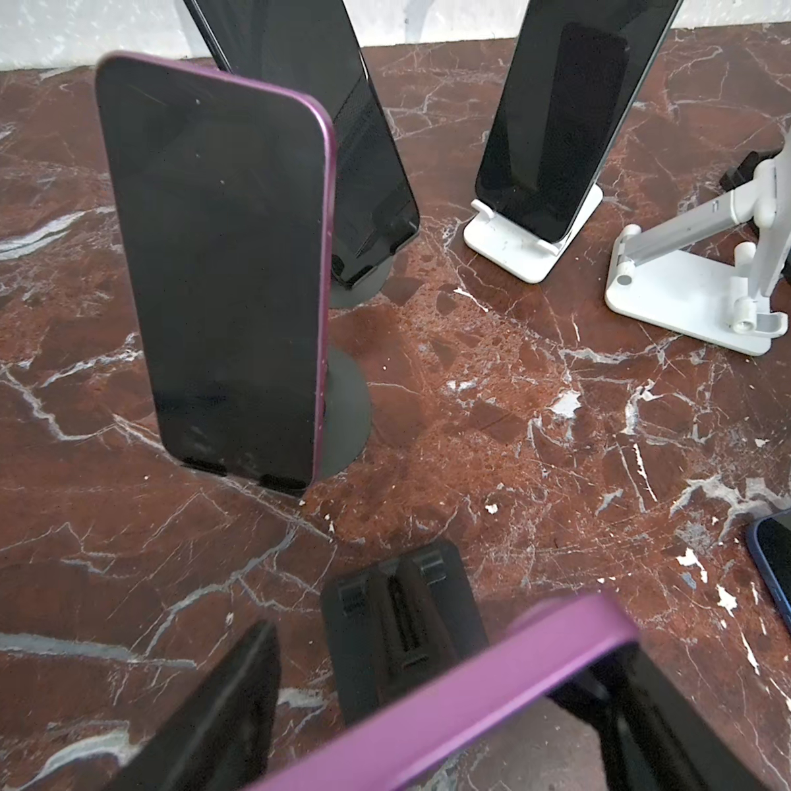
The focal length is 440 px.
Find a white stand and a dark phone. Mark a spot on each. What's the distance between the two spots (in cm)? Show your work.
White stand: at (703, 298), depth ≈ 30.4 cm
Dark phone: at (585, 42), depth ≈ 22.7 cm
Difference across the image ≈ 15.2 cm
Depth difference = 30.4 - 22.7 = 7.7 cm
Distance = √(difference across the image² + depth difference²) = √(15.2² + 7.7²) = 17.0 cm
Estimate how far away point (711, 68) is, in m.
0.44
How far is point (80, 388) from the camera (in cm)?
25.3
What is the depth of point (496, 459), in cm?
25.3
